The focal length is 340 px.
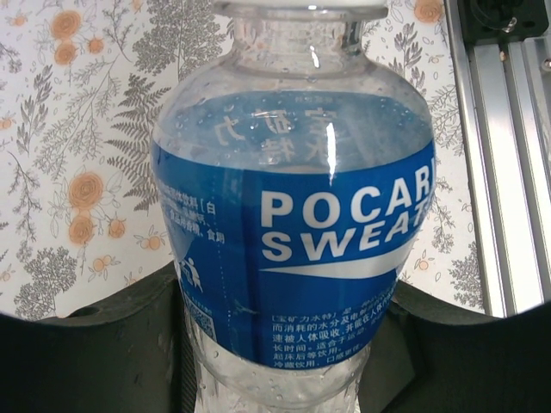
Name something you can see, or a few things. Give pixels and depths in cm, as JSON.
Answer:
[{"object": "blue-labelled bottle", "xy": [293, 233], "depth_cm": 5.5}]

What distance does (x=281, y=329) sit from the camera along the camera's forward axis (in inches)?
2.54

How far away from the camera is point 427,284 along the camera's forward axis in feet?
0.924

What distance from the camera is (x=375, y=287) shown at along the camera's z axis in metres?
0.068

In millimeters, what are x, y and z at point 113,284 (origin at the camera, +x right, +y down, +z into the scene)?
(-153, 74, 322)

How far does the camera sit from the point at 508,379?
4.6 cm

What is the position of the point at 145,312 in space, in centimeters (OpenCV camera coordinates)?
(-2.8, 2.3, 7.4)

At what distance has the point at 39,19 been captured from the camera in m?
0.410

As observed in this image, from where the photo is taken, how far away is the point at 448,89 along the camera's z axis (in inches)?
12.41

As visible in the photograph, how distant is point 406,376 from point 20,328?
0.236 ft

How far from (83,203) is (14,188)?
89mm

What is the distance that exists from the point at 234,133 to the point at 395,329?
5.7 centimetres

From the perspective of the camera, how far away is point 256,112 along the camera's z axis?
0.199 feet

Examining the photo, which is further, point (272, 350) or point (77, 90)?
point (77, 90)

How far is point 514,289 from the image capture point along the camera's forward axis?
0.271 m

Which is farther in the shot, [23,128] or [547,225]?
[23,128]

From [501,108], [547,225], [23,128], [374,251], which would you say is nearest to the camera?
[374,251]

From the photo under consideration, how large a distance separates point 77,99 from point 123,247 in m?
0.183
